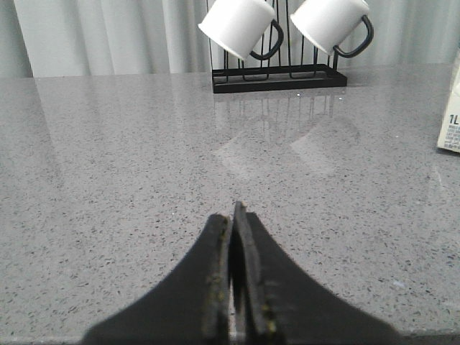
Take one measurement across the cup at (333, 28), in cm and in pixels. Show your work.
Physical size ≈ 10.7 cm
Opposite edges: (298, 28), (372, 28)
Size in pixels = 372 − 298 = 74 px
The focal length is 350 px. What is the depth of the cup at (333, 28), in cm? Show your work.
Distance from the camera = focal length × physical size ÷ size in pixels = 350 × 10.7 ÷ 74 = 50.6 cm
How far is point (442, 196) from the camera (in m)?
0.276
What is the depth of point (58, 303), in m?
0.197
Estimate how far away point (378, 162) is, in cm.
33.3
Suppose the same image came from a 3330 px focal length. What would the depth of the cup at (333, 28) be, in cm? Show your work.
Distance from the camera = focal length × physical size ÷ size in pixels = 3330 × 10.7 ÷ 74 = 481.5 cm
